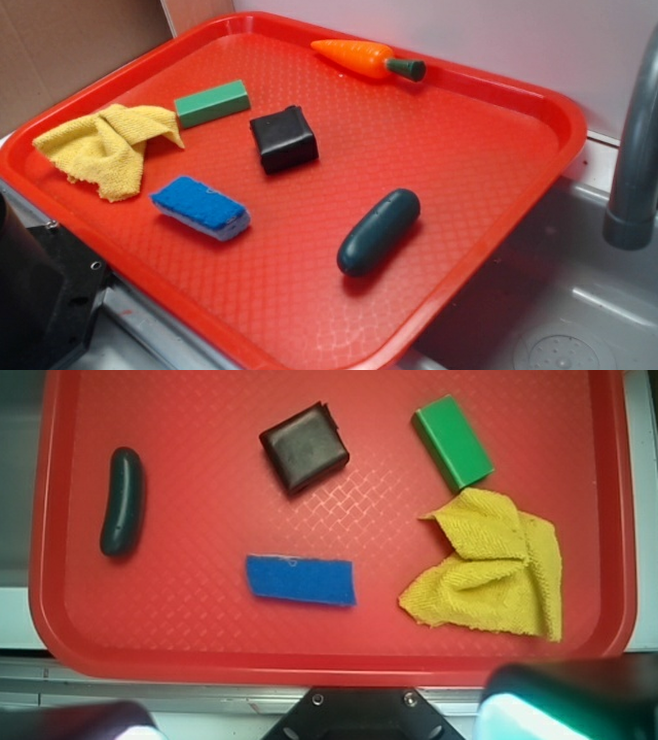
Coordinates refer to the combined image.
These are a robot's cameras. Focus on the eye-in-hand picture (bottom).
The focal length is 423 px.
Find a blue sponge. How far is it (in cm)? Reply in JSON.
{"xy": [300, 581], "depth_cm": 28.1}
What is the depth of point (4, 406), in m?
0.30
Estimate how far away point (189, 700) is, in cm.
28.6
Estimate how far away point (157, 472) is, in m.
0.29
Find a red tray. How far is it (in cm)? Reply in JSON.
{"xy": [198, 635], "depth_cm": 28.7}
